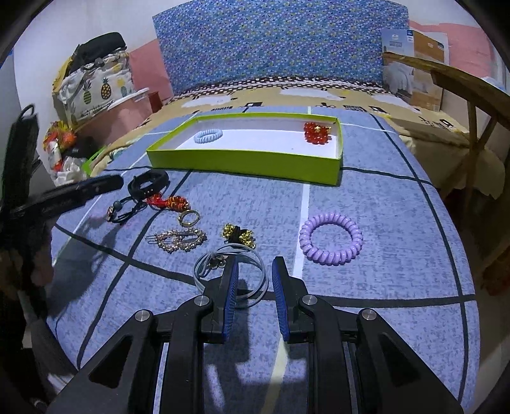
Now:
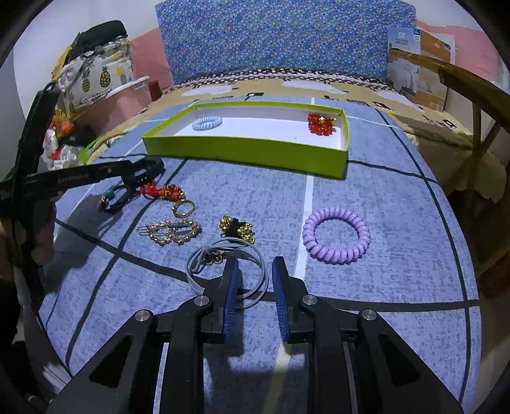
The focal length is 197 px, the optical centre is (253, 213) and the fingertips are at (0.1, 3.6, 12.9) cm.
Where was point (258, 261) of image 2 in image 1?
[259, 264]
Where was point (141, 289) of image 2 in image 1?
[151, 293]
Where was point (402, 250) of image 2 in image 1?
[395, 250]
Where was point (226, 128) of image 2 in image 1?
[226, 140]
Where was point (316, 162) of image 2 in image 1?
[312, 171]
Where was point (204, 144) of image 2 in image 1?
[206, 157]
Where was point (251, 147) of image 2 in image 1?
[250, 159]
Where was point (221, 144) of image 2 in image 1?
[221, 157]
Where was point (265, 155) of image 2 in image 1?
[263, 166]
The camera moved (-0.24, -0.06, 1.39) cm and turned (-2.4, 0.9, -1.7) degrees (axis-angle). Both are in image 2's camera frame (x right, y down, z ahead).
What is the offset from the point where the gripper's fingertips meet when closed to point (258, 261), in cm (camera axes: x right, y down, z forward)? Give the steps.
Match in image 1: (259, 264)
Lens distortion: small
With the camera's turn undone = (259, 264) rotated by (2.4, -0.9, 1.7) degrees = (254, 255)
Disparity in y = 255 − 261 = -6 px, too small to triangulate
Depth by eye ≈ 13.3 cm
Right of the camera = (x − centre x) × depth / focal length = (258 − 253) × 13.3 / 197 = 0.3 cm
Down from the camera = (y − centre y) × depth / focal length = (261 − 213) × 13.3 / 197 = 3.2 cm
Offset = (right, down, depth) − fingertips = (0.3, 3.2, 13.3) − (0.1, 3.6, 12.9) = (0.2, -0.4, 0.4) cm
Would closing now pinch that exact spot? yes
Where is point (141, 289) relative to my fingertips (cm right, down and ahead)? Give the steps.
Match in image 1: (151, 293)
Lens distortion: too large to triangulate
Depth by eye ≈ 12.2 cm
Right of the camera ≈ -8.4 cm
Down from the camera ≈ 5.7 cm
Offset = (right, down, depth) − fingertips = (-8.4, 5.7, 12.2) − (0.1, 3.6, 12.9) = (-8.5, 2.1, -0.7) cm
Would closing now pinch that exact spot? no
